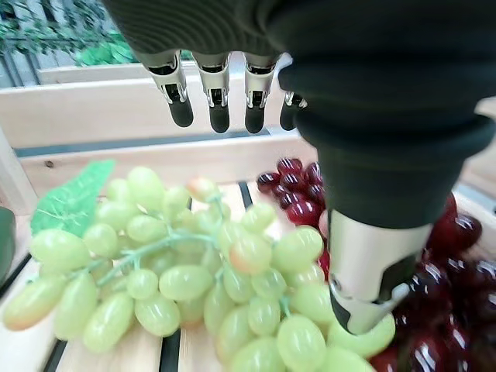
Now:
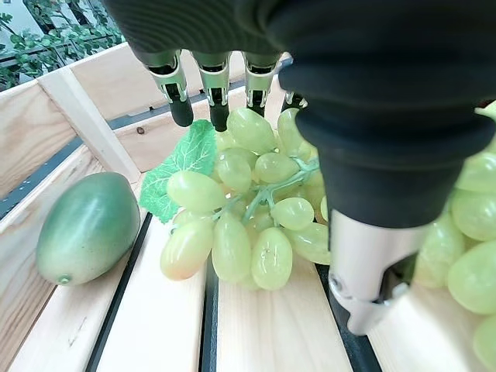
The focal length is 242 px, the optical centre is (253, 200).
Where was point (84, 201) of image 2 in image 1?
out of view
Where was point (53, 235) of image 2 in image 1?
out of view
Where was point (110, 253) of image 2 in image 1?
out of view
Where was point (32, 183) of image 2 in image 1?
out of view
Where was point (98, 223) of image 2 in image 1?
out of view
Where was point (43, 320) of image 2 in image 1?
out of view
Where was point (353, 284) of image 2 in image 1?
on the gripper
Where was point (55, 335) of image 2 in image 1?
out of view
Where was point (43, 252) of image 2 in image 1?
out of view
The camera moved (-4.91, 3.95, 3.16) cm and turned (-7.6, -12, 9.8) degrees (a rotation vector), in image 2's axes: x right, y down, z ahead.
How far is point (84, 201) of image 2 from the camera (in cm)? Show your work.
Match in image 1: out of view, so can't triangulate
Depth ~ 20.0 cm
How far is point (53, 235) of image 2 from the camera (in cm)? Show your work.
Match in image 1: out of view, so can't triangulate
Depth ~ 17.7 cm
